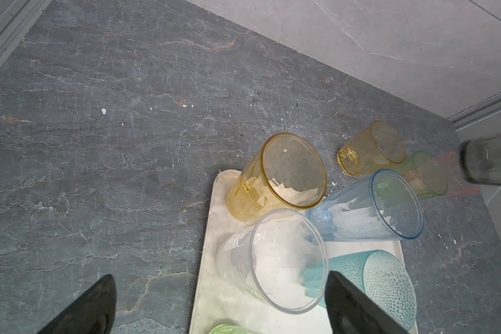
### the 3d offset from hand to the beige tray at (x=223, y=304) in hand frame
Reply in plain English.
Move the gripper 0.2 cm right, 20.3 cm down and 12.2 cm forward.

